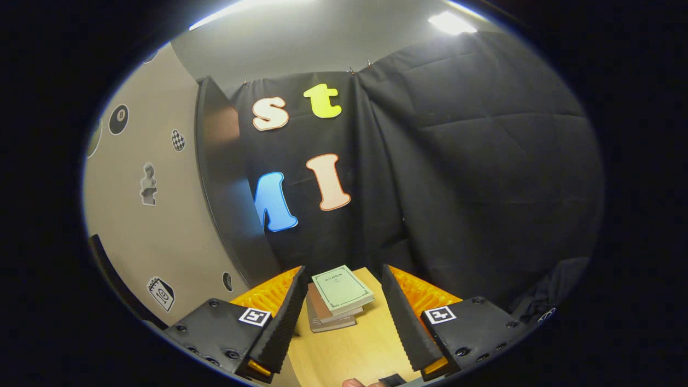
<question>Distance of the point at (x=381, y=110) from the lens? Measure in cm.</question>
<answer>82.2 centimetres</answer>
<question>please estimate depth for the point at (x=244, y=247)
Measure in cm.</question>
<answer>35.2 centimetres</answer>
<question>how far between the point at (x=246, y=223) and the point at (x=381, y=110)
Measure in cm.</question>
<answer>85.5 centimetres</answer>
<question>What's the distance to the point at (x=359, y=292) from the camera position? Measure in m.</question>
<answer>0.502 metres</answer>
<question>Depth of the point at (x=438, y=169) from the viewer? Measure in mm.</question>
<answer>633 millimetres</answer>
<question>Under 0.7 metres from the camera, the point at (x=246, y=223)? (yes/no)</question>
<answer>yes</answer>
